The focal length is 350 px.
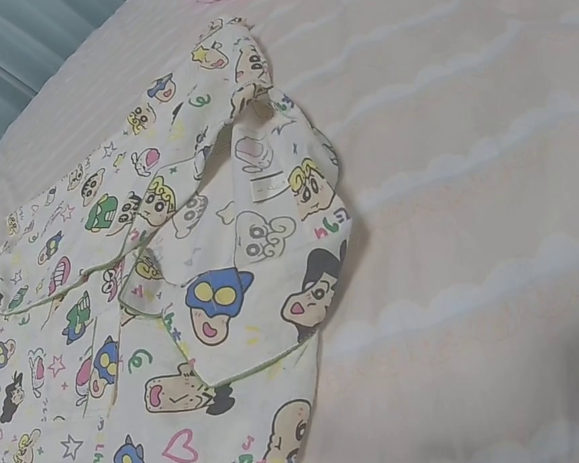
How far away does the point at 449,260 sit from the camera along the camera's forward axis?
0.187 metres

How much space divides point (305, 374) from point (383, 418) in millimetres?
46

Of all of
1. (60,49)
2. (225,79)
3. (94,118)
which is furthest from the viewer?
(60,49)

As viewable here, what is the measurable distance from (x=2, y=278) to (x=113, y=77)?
0.457 metres

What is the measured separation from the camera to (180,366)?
203 mm

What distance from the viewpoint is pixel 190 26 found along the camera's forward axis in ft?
1.771

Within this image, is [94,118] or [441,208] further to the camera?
[94,118]

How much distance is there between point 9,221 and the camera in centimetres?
52.6

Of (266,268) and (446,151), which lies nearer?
(266,268)

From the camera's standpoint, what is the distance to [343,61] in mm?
306

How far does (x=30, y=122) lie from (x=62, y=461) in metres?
1.146

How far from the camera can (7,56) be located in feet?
3.705

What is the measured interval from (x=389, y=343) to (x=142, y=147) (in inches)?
13.31

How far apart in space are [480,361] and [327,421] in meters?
0.080

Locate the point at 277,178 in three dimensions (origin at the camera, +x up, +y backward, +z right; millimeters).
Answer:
(35, -241, -7)

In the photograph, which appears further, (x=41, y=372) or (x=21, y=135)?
(x=21, y=135)

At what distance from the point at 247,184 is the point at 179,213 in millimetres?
76

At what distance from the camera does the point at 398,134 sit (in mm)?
243

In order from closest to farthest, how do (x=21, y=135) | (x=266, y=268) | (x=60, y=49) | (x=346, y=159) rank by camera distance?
(x=266, y=268) < (x=346, y=159) < (x=21, y=135) < (x=60, y=49)

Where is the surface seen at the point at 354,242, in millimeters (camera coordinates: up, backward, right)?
(-6, -215, 39)

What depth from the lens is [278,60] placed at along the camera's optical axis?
35.3 centimetres

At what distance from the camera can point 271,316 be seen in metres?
0.186

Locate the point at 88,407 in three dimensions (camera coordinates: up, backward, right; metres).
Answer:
(-0.140, -0.222, -0.157)
